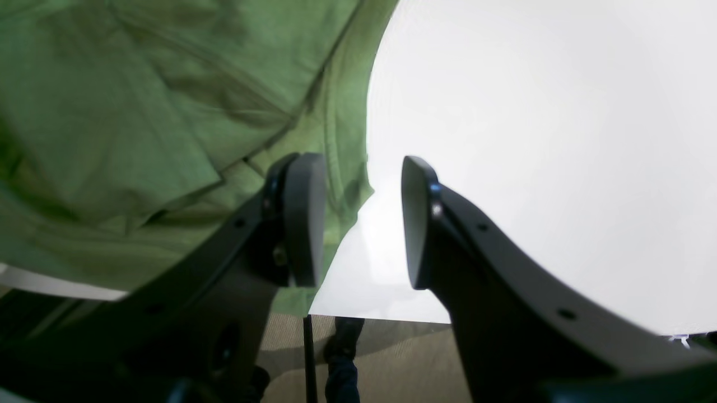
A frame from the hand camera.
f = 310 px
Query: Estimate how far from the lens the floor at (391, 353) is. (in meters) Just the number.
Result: 1.129
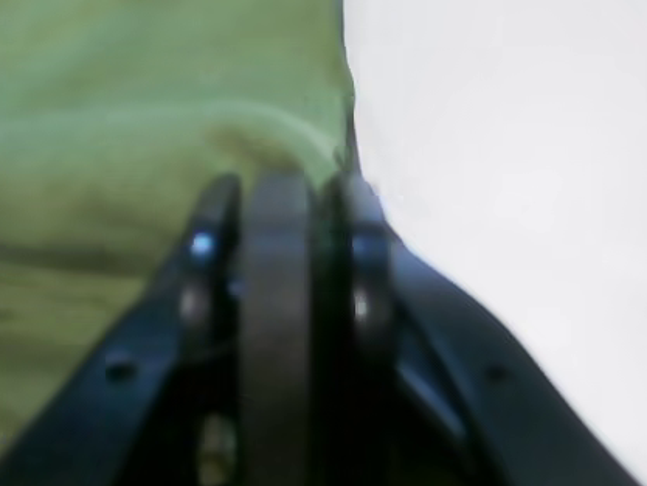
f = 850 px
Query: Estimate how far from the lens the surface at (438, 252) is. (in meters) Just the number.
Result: 0.189
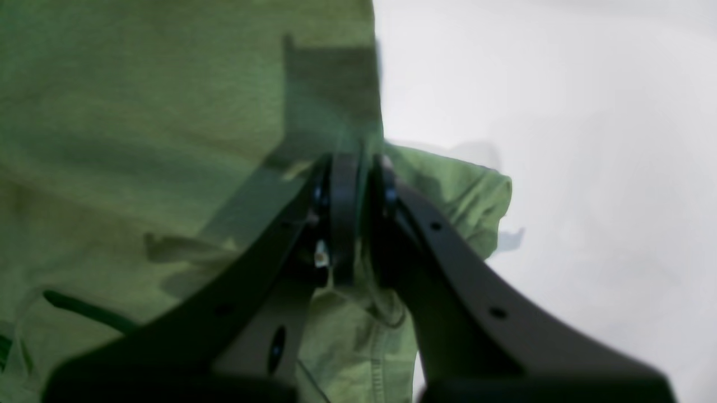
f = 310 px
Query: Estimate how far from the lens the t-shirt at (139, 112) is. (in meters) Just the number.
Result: 0.113
